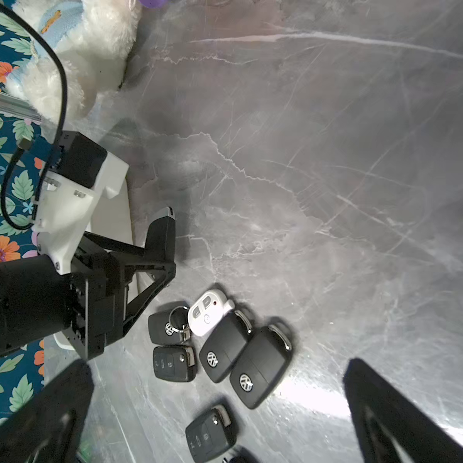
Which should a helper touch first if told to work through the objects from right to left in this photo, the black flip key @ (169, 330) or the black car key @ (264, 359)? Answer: the black car key
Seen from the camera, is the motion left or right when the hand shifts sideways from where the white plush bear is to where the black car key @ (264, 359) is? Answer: right
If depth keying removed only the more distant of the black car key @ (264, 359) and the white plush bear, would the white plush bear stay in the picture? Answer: no
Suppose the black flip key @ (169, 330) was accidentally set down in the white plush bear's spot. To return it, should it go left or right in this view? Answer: right
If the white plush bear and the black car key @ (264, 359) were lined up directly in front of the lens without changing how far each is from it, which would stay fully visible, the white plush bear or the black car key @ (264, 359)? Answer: the black car key
